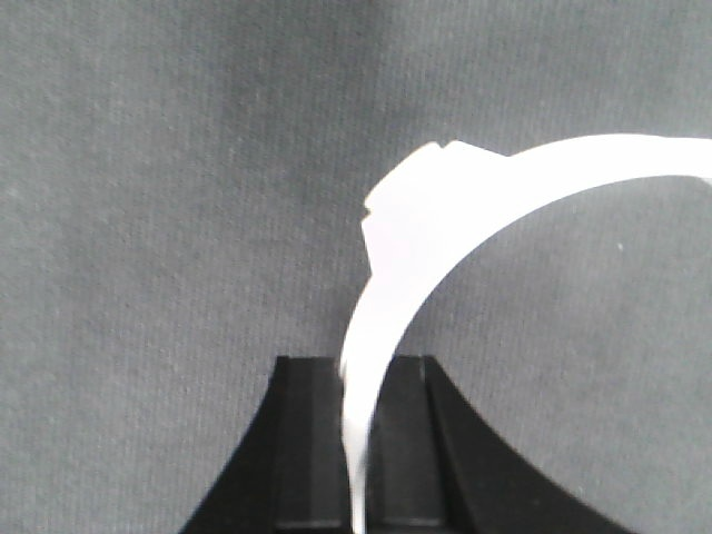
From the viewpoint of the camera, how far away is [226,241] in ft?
0.63

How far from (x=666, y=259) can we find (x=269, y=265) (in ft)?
0.46

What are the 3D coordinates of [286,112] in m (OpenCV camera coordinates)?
(-0.022, -0.046, 0.185)

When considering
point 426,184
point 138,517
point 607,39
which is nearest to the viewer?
point 426,184

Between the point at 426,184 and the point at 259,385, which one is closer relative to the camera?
the point at 426,184

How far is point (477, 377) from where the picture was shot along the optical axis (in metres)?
0.20

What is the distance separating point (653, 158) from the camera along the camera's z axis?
0.15m

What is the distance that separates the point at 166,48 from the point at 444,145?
98 millimetres

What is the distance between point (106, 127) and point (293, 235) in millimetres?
72

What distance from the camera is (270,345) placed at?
19.7 centimetres

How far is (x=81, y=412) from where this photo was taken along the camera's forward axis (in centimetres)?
20.1

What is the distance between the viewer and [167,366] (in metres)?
0.20

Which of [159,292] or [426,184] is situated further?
[159,292]

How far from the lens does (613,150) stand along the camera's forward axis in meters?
0.13

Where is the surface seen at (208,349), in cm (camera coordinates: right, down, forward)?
(-5.2, 3.7, 19.7)

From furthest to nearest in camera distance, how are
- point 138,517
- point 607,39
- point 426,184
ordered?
point 138,517 → point 607,39 → point 426,184

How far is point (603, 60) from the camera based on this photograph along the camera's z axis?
182 millimetres

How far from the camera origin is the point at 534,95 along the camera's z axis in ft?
0.60

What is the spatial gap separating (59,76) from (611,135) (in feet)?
0.61

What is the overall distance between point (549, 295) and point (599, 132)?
0.06 m

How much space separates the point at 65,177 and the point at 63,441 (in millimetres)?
96

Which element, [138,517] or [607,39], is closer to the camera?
[607,39]

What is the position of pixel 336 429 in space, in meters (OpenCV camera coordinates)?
(-0.003, 0.031, 0.094)
